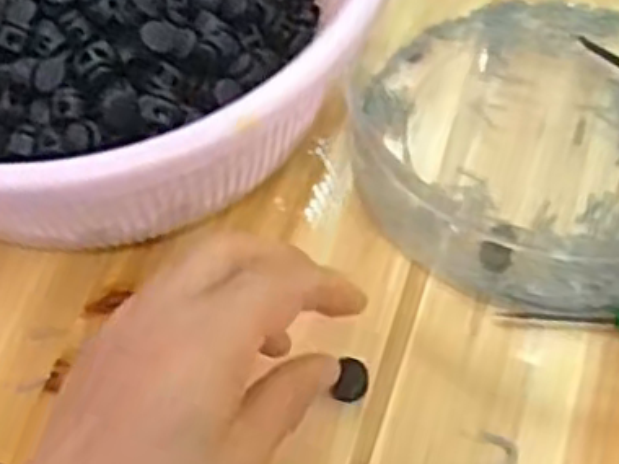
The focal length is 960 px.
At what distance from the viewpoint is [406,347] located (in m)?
0.41

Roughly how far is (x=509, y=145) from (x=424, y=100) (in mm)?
48

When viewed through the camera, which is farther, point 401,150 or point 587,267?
point 401,150

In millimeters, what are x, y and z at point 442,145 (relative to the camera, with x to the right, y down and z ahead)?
(63, -41, 465)

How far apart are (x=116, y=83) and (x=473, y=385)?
7.80 inches

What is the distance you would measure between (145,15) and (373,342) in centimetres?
17.6

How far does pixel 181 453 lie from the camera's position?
28.3 cm

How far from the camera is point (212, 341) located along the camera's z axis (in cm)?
29.4

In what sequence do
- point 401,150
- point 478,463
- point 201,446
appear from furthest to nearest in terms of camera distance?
point 401,150 > point 478,463 > point 201,446

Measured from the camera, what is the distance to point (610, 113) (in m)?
0.47

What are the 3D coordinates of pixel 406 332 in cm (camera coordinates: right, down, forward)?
(4.1, 4.3, 41.1)

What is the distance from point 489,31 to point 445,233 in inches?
5.13

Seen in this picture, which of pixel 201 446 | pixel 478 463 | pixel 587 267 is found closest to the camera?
pixel 201 446

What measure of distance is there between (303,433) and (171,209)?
0.350 ft

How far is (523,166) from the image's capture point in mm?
457

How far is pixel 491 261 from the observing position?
16.50 inches

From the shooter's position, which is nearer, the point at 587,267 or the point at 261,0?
the point at 587,267

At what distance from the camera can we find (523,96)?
1.587ft

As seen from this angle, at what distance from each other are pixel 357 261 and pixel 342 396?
69 mm

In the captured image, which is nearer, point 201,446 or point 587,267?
point 201,446

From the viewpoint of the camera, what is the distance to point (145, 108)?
408 mm

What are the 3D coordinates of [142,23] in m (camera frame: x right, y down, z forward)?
(-0.074, -0.091, 0.428)

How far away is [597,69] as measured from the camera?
0.49 m
